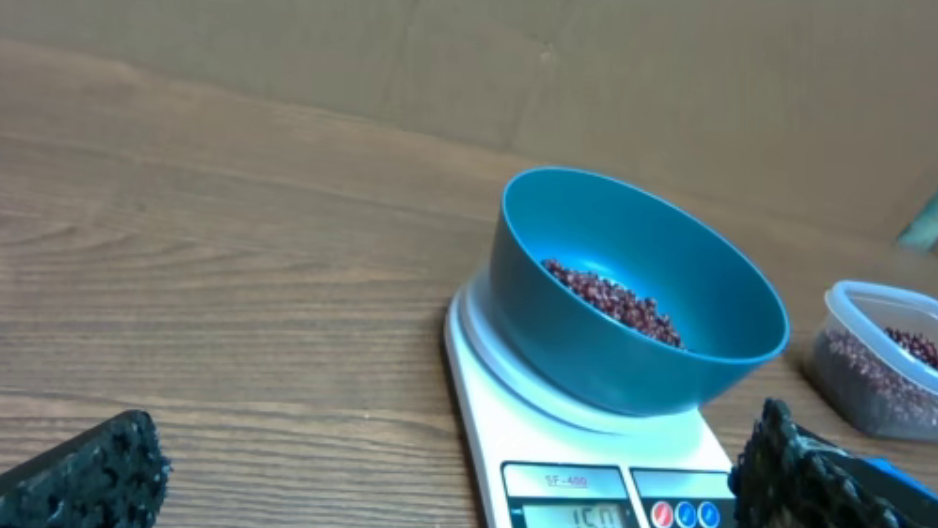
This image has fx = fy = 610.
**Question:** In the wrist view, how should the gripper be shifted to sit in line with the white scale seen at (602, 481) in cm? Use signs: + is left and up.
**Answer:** -6.8, -17.1

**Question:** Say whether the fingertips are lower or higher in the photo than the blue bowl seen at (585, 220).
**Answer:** lower

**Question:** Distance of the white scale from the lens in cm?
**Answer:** 30.0

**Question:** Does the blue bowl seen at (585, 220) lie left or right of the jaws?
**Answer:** right

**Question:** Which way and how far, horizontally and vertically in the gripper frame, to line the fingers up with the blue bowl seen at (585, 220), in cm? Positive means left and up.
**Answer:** -8.1, -10.2

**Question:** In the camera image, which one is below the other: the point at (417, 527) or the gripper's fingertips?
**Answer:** the point at (417, 527)

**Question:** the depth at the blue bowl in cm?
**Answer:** 41.0

